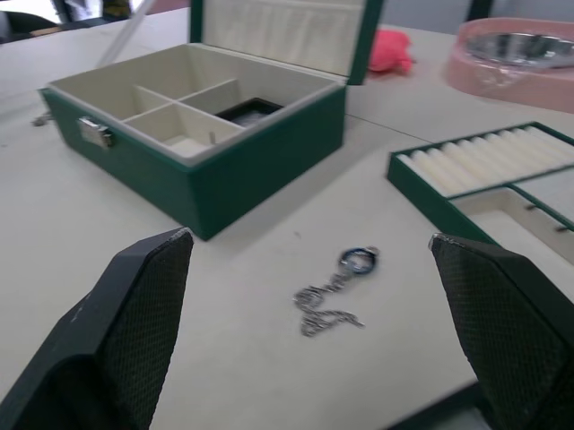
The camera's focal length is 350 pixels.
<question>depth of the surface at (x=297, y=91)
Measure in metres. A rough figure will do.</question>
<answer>It's about 0.33 metres away.</answer>
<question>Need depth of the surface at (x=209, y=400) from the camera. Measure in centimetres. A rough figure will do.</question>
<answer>The depth is 16 centimetres.</answer>
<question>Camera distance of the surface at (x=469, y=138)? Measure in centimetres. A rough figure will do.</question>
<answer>Somewhere near 30 centimetres.</answer>
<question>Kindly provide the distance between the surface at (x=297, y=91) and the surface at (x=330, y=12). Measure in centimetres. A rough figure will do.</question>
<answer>Best guess: 8 centimetres.</answer>
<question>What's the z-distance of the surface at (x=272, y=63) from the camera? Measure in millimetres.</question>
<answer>It's roughly 353 millimetres from the lens.</answer>
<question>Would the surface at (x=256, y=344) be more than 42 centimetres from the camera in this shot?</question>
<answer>No.</answer>
